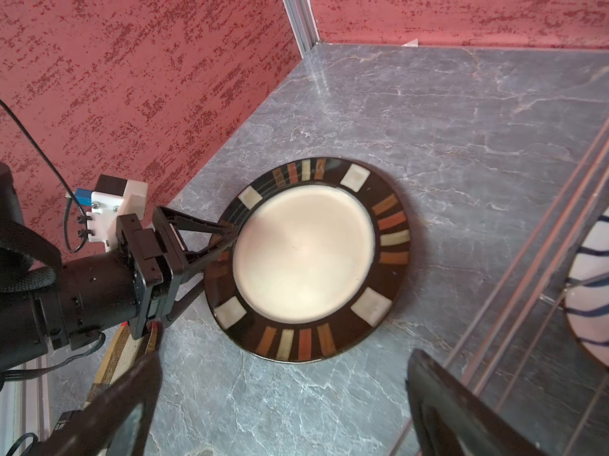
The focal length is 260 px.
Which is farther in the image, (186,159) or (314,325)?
(186,159)

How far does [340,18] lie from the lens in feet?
1.62

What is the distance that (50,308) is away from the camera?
0.15m

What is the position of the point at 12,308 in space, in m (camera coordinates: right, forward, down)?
(-0.181, 0.142, 0.047)

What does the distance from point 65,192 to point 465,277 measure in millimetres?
546

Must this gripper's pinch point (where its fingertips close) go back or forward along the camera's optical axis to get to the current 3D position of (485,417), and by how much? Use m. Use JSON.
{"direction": "back", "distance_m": 0.025}

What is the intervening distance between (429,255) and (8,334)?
0.32 meters

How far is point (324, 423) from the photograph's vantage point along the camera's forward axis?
0.22 metres

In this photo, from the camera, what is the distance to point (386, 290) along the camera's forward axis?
0.23 meters

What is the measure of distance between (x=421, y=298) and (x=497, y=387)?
70 mm

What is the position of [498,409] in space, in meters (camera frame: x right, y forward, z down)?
(0.130, 0.191, 0.115)

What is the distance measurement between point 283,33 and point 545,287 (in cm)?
57.7

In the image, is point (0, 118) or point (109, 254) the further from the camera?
point (0, 118)

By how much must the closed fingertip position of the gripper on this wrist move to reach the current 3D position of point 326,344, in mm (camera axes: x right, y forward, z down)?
(28, 129, 45)

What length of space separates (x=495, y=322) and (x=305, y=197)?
0.20 m

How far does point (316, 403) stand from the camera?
0.737ft

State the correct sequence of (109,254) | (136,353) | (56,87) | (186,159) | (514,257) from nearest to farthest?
(109,254) → (514,257) → (136,353) → (56,87) → (186,159)

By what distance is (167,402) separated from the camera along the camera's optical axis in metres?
0.27

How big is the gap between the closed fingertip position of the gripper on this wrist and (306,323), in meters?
0.15

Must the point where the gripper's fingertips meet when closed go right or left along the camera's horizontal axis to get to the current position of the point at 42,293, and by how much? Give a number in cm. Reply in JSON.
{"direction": "left", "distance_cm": 16.4}

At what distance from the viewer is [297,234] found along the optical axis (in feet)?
0.96

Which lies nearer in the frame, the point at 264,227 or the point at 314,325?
the point at 314,325

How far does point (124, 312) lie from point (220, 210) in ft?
0.72

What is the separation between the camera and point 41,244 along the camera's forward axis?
0.15 metres

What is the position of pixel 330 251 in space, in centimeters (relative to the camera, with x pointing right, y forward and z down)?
(2.6, 27.0, 2.3)

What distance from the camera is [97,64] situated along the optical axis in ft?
1.11

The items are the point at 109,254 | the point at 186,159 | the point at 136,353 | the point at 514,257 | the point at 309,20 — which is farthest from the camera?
the point at 309,20
